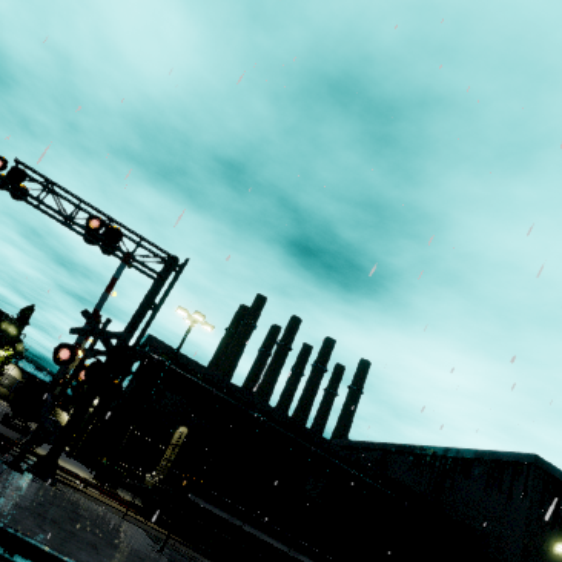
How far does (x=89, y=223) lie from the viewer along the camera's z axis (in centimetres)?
1796

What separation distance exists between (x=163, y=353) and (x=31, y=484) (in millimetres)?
28444

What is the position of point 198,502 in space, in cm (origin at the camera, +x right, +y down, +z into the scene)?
(-398, 1002, 2361)

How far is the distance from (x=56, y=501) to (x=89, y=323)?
5414 millimetres

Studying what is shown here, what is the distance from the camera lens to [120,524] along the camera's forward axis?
15941mm

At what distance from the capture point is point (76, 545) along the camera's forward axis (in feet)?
31.0

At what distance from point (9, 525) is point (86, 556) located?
163 centimetres

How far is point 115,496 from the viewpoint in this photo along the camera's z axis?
2435 cm

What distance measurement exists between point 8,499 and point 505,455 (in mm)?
42620

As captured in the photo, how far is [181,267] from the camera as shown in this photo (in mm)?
19521

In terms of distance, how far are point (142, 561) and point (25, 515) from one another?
3.37m

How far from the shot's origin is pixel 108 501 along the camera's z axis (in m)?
19.8

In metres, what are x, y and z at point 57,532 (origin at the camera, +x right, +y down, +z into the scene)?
(-4.37, 4.76, 9.72)

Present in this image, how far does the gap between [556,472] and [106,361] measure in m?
38.7

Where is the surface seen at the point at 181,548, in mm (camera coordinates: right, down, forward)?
(-3695, 9409, 18467)

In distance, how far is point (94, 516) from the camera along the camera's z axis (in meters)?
14.4

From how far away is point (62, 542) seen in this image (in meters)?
9.07

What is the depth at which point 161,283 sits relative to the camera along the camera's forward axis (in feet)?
63.1
